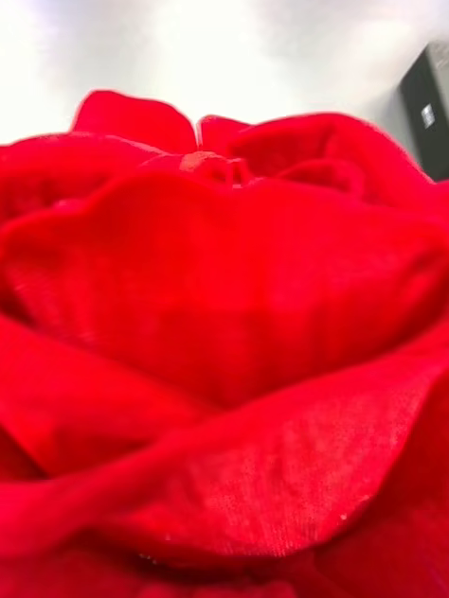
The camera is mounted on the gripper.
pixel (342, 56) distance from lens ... 1.65 metres
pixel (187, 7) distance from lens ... 1.56 metres
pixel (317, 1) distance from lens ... 1.73 metres
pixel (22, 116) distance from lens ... 1.23 metres
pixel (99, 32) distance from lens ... 1.42 metres
